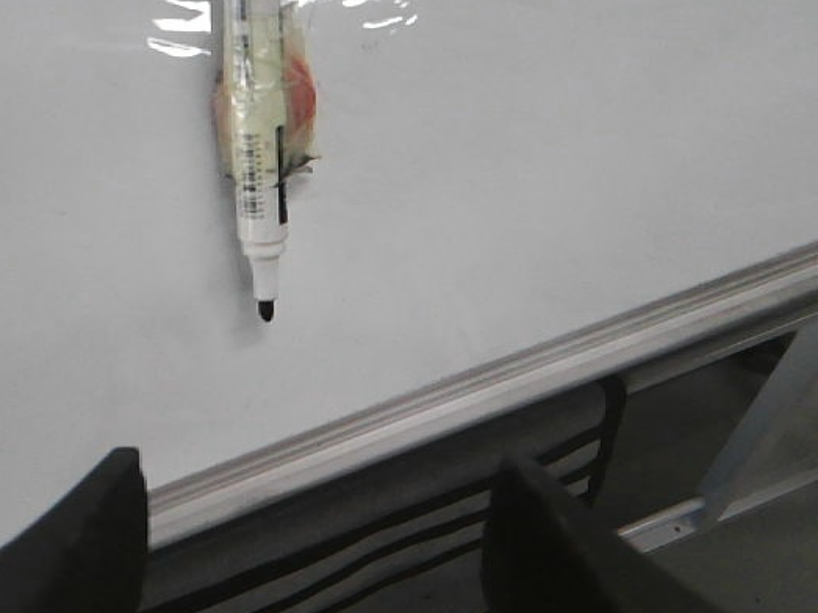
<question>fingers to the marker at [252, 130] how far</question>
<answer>13 centimetres</answer>
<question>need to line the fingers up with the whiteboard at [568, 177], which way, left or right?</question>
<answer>right</answer>
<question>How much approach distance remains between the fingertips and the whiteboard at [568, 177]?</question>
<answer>16 centimetres</answer>
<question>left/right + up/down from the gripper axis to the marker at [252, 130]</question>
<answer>left 2 centimetres, then up 4 centimetres</answer>
